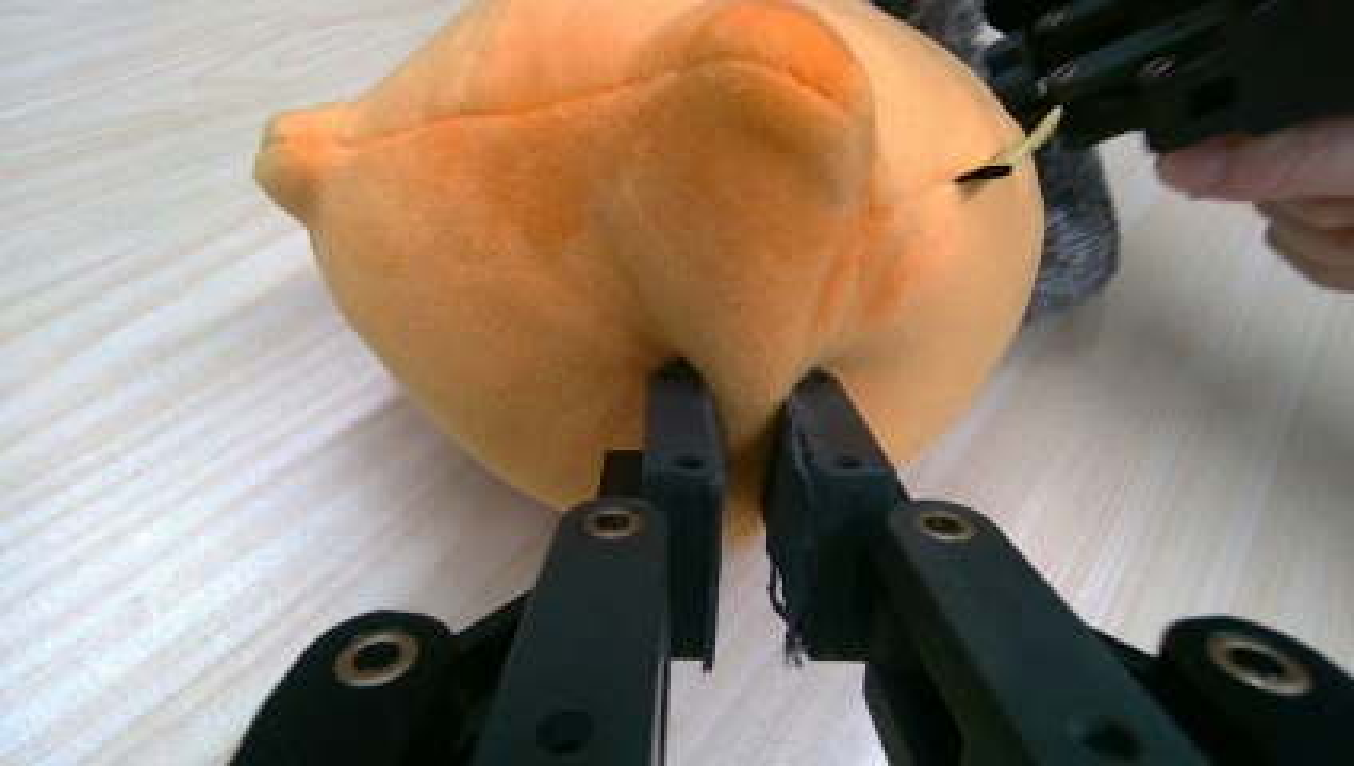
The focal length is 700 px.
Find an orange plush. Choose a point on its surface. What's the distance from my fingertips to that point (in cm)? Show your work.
Where the fingertips would meet: pixel (736, 429), depth: about 11.4 cm
Orange plush: pixel (633, 186), depth: about 8.4 cm
Ahead = object depth - fingertip depth = 8.4 - 11.4 = -3.0 cm
Right of the fingertips: about -1.5 cm
Down from the fingertips: about -3.1 cm
Total distance = sqrt(ahead^2 + right^2 + down^2) = sqrt((-3.0)^2 + (-1.5)^2 + (-3.1)^2) = 4.6 cm
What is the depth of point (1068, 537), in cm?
19.5
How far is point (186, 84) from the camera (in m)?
0.213
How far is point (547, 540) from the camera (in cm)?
16.0
